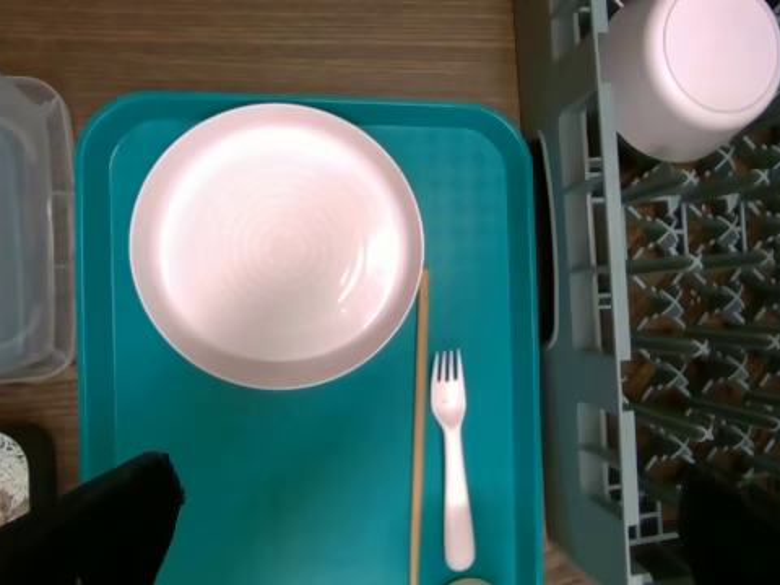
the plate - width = 186mm
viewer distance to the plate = 360mm
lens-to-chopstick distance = 375mm
